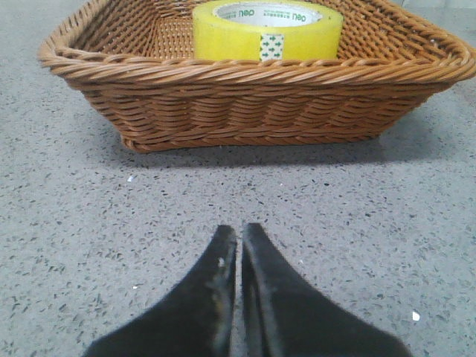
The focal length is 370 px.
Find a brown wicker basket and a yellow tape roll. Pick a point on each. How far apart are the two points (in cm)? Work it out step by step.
Brown wicker basket: pixel (253, 103), depth: about 20.2 cm
Yellow tape roll: pixel (267, 30), depth: about 23.4 cm
Gap across the image: about 5.2 cm
Depth gap = 23.4 - 20.2 = 3.2 cm
Straight-line distance = sqrt(gap across the image^2 + depth gap^2) = sqrt(5.2^2 + 3.2^2) = 6.1 cm
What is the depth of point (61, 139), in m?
0.246
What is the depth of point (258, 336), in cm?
7.5
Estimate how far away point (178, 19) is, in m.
0.448
